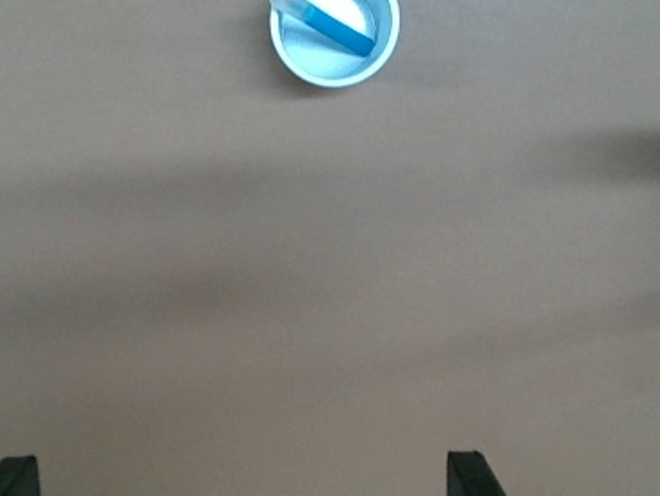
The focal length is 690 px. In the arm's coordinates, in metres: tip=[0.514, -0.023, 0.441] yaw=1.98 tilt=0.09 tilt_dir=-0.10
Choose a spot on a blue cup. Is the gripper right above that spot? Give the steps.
Blue cup: pixel (380, 50)
Spot straight below the gripper: (294, 181)
Error right in the image ~ 0.065 m
Error up in the image ~ 0.107 m
Image right, in the arm's axes = (cos(yaw), sin(yaw)) = (cos(1.98), sin(1.98)) = (-0.398, 0.917)
Image up, in the arm's axes = (-sin(yaw), cos(yaw)) = (-0.917, -0.398)
Move = error right * image right + error up * image up = 0.065 * (-0.398, 0.917) + 0.107 * (-0.917, -0.398) = (-0.124, 0.017) m
Target = tip + move = (0.514, -0.023) + (-0.124, 0.017) = (0.390, -0.006) m
Distance to move = sqrt((-0.124)**2 + 0.017**2) = 0.125 m
Lined up (within 0.02 m)? 0.125 >= 0.02, so no
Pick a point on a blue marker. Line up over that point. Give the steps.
Blue marker: pixel (330, 20)
Spot straight below the gripper: (294, 181)
Error right in the image ~ 0.031 m
Error up in the image ~ 0.132 m
Image right, in the arm's axes = (cos(yaw), sin(yaw)) = (cos(1.98), sin(1.98)) = (-0.398, 0.917)
Image up, in the arm's axes = (-sin(yaw), cos(yaw)) = (-0.917, -0.398)
Move = error right * image right + error up * image up = 0.031 * (-0.398, 0.917) + 0.132 * (-0.917, -0.398) = (-0.133, -0.024) m
Target = tip + move = (0.514, -0.023) + (-0.133, -0.024) = (0.381, -0.047) m
Distance to move = sqrt((-0.133)**2 + (-0.024)**2) = 0.135 m
Lined up already (within 0.02 m)? 0.135 >= 0.02, so no
